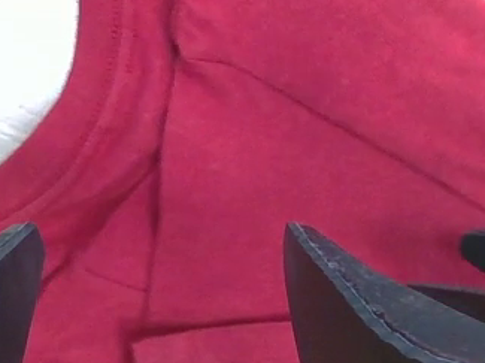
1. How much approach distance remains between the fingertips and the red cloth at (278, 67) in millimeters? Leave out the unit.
112
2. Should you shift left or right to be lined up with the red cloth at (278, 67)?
right
